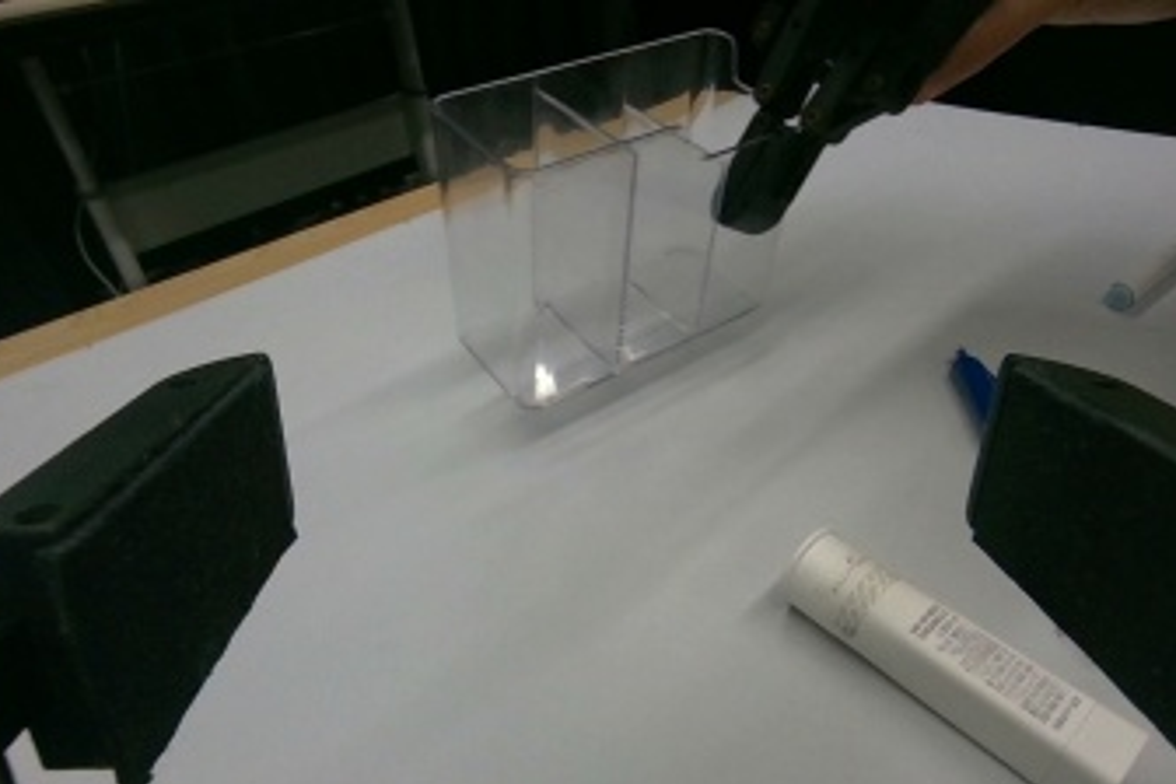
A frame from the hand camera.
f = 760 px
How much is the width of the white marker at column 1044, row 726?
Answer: 1.0 inches
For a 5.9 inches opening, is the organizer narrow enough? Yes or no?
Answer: yes
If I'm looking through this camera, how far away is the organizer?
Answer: 10.6 inches
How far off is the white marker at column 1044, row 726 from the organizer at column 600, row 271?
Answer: 7.3 inches
